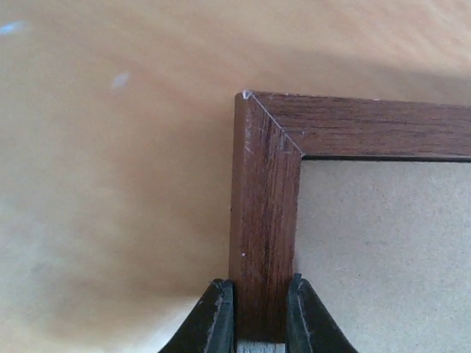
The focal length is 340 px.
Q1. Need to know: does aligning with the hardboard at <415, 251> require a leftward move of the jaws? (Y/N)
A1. N

